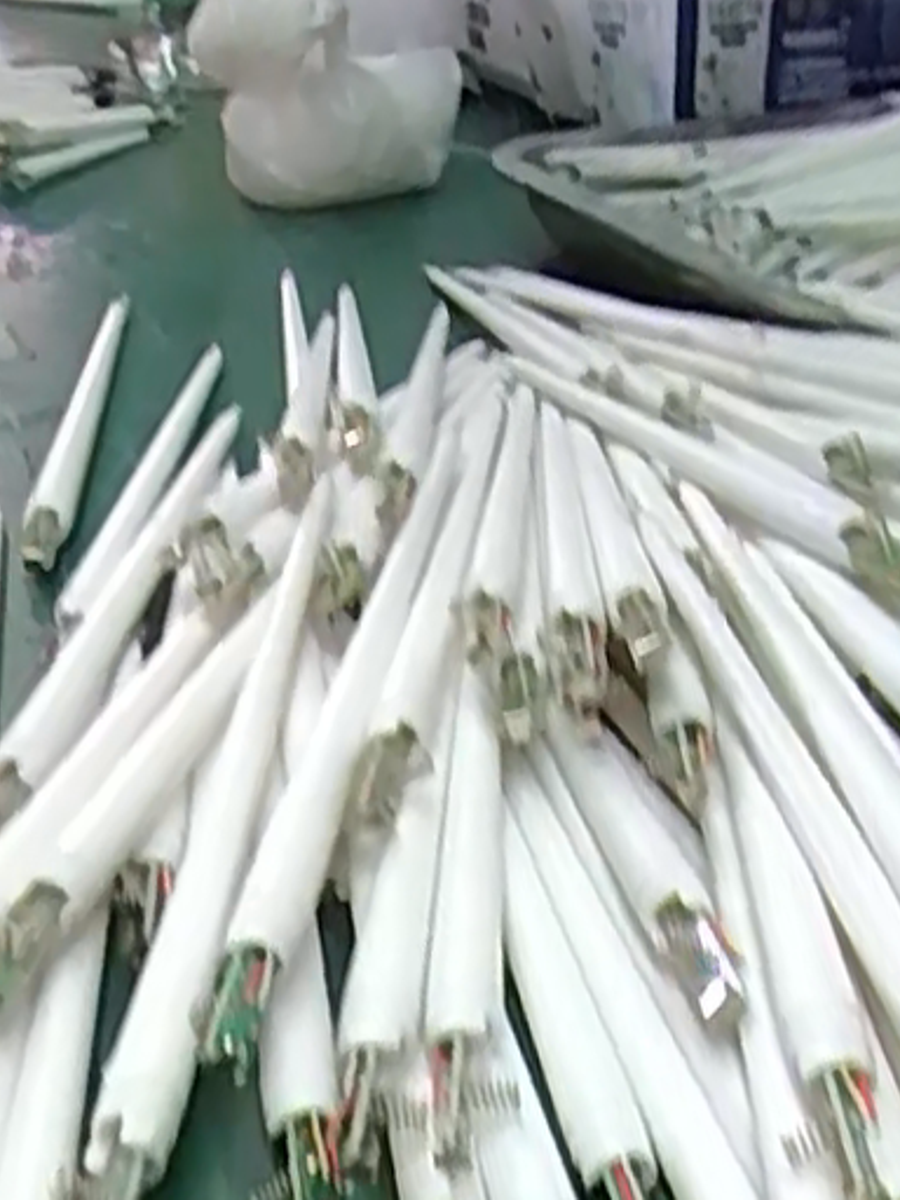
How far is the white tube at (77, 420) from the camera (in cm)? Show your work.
Opposite edges: (123, 295), (31, 567)
Actual span ~ 8.8 cm
Span in pixels = sqrt((123 - 31)**2 + (567 - 295)**2) = 287 px
Focal length ~ 1420 px
Depth = focal length * actual span / span in pixels = 1420 * 8.8 / 287 = 43.5 cm
